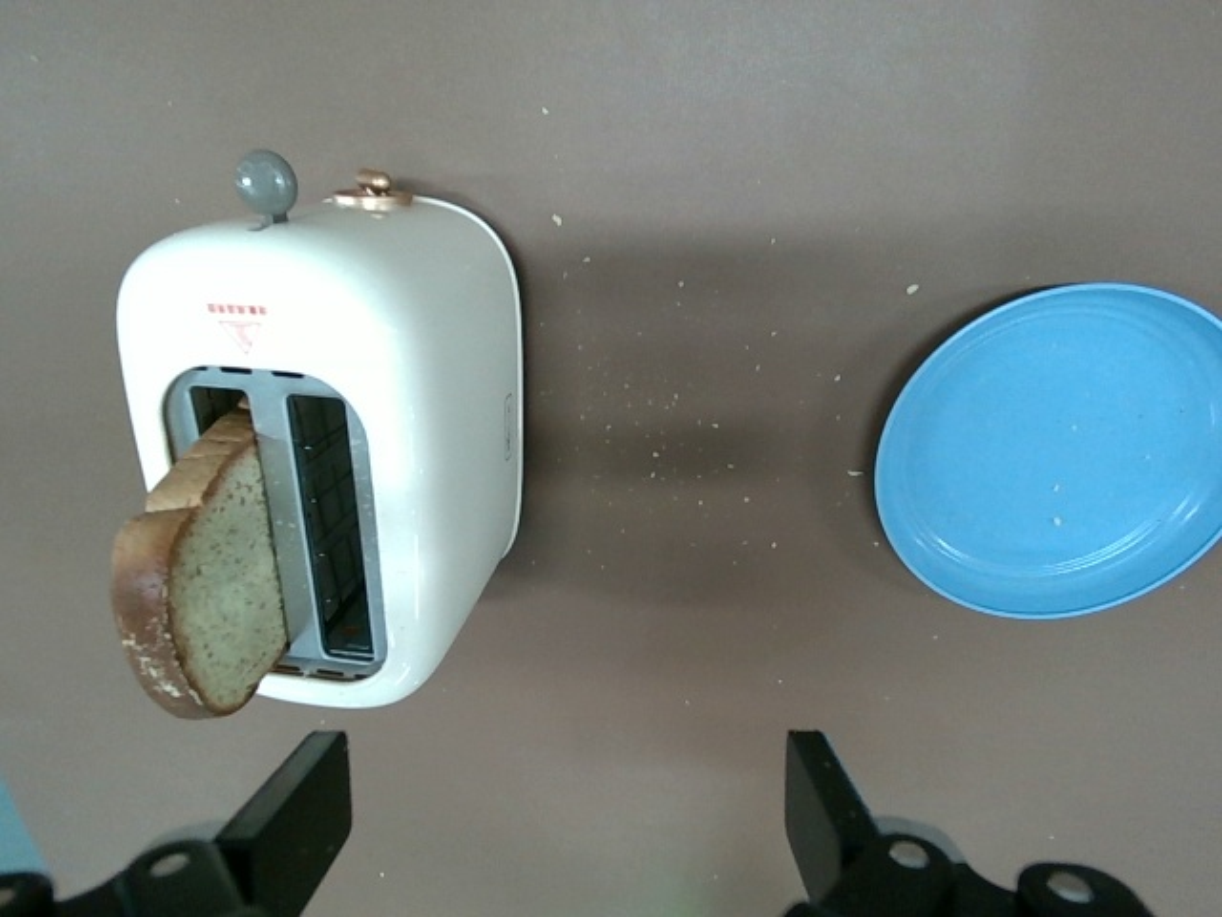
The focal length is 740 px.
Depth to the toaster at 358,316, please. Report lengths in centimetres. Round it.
Approximately 27 cm.
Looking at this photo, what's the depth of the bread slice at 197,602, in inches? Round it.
11 in or so.
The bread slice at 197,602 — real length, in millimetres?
Probably 99 mm.
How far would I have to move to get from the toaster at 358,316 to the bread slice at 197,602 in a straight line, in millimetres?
Around 120 mm.
